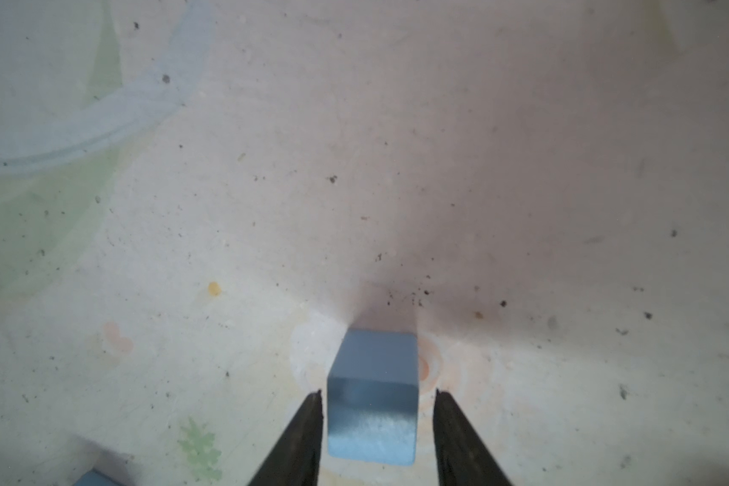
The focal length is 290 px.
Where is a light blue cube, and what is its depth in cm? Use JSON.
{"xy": [373, 391], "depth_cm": 8.8}
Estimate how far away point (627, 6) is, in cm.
8.8
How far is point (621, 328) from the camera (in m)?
0.11
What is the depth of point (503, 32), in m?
0.09
